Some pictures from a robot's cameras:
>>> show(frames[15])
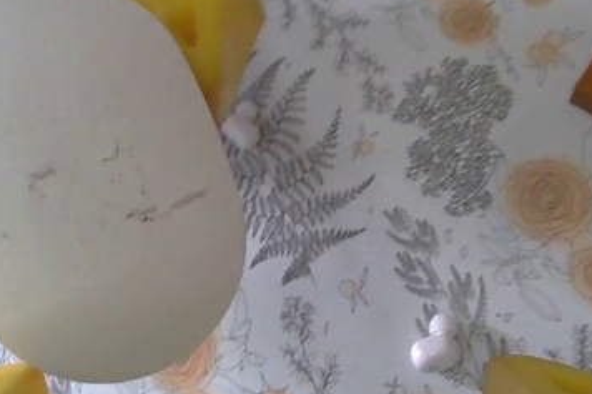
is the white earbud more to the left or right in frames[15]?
right
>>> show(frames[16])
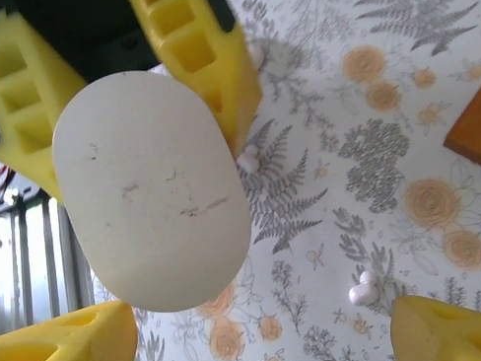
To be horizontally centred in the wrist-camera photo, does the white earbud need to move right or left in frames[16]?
left
